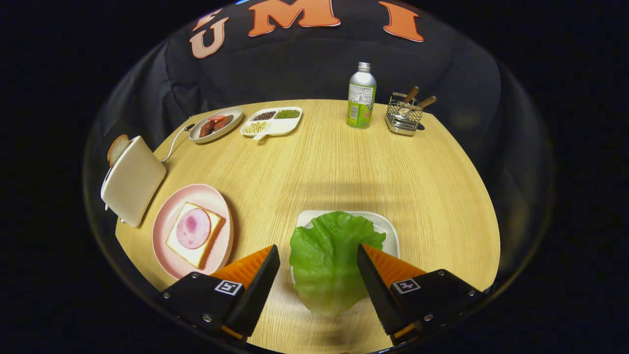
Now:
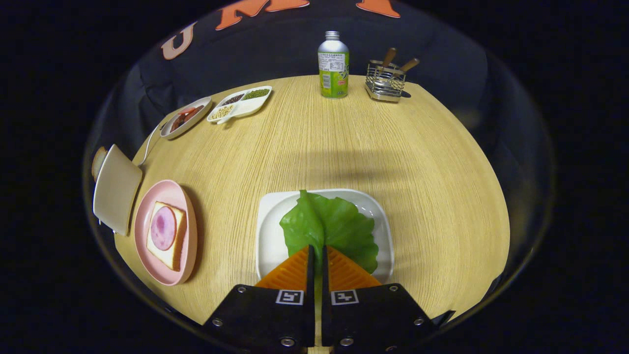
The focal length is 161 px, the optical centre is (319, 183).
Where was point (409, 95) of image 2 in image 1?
[423, 128]
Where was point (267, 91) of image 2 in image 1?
[298, 113]
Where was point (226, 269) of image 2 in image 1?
hidden
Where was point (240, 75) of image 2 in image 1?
[268, 90]
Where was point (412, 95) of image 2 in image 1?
[426, 128]
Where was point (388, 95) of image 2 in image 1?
[405, 128]
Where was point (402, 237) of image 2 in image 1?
[405, 250]
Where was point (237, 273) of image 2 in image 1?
hidden
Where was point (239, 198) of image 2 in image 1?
[276, 210]
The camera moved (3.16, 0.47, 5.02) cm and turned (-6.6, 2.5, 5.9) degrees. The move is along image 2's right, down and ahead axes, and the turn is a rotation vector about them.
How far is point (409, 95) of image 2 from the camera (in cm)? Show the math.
Match in image 1: (423, 128)
Lens distortion: too large to triangulate
Depth by eye ~ 31.2 cm
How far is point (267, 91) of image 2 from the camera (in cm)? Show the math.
Match in image 1: (298, 113)
Lens distortion: too large to triangulate
Depth by eye ~ 33.7 cm
